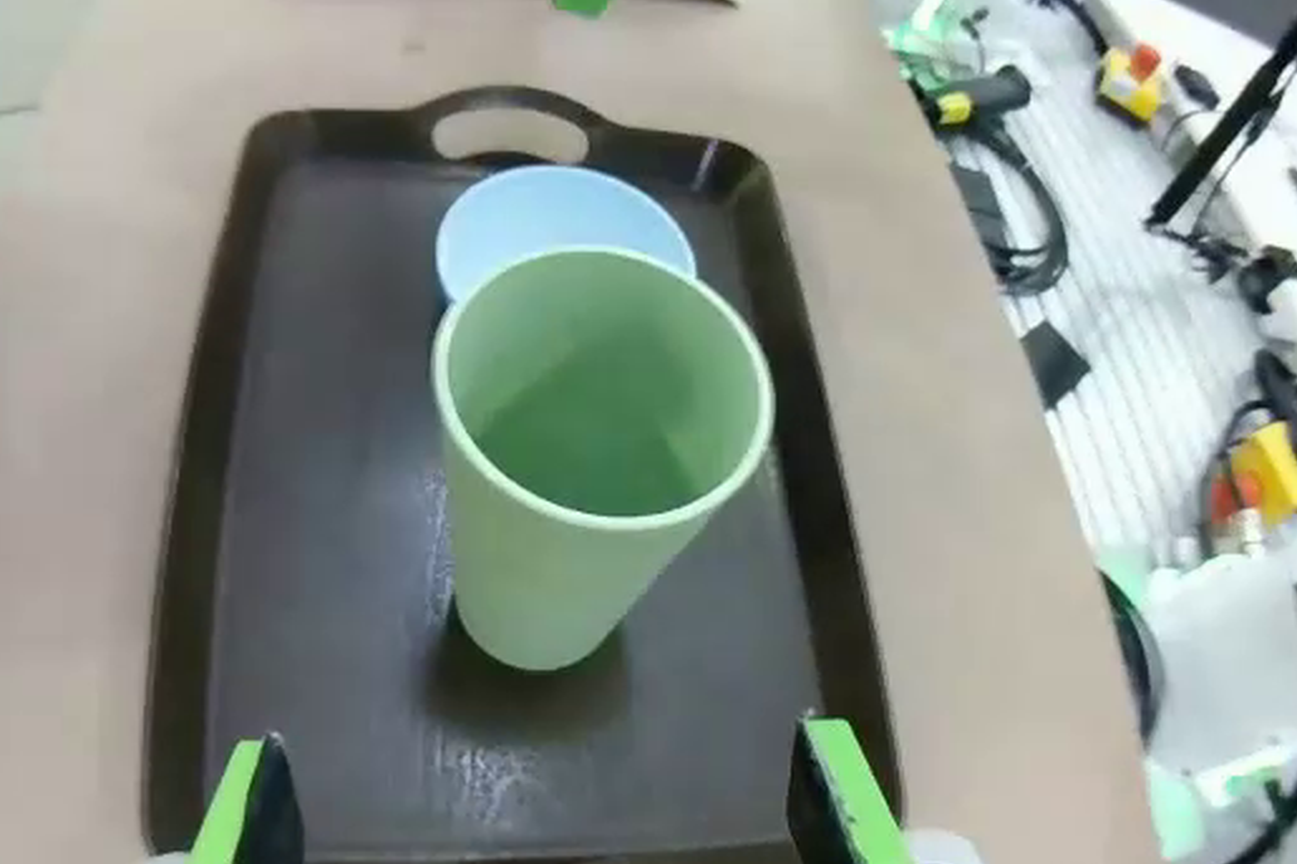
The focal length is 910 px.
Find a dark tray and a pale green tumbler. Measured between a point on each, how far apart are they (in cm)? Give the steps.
Dark tray: pixel (305, 593), depth ≈ 35.4 cm
Pale green tumbler: pixel (603, 386), depth ≈ 29.6 cm
Gap in the image plane ≈ 14.2 cm
Depth gap = 35.4 - 29.6 = 5.8 cm
Distance = sqrt(gap in the image plane^2 + depth gap^2) = sqrt(14.2^2 + 5.8^2) = 15.3 cm
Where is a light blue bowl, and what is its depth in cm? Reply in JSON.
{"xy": [517, 215], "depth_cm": 40.1}
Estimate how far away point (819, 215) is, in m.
0.522
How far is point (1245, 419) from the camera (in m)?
0.718
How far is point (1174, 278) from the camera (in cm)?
81.9
